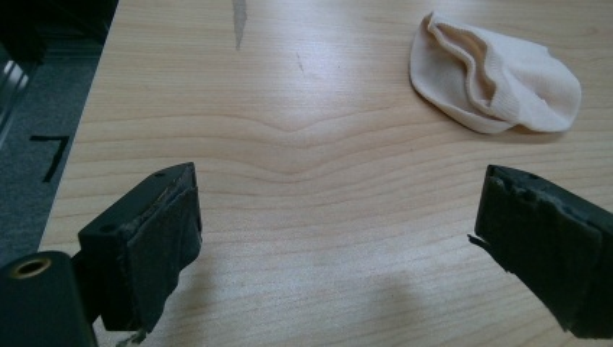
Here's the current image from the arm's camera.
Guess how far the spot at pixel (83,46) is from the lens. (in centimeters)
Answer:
about 116.2 cm
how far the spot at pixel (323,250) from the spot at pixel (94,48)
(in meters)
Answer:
about 1.414 m
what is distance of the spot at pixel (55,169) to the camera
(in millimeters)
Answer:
about 859 mm
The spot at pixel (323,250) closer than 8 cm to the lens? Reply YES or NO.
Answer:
NO
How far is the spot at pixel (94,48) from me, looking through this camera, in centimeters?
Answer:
about 116.9 cm
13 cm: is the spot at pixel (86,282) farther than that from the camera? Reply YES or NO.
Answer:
NO
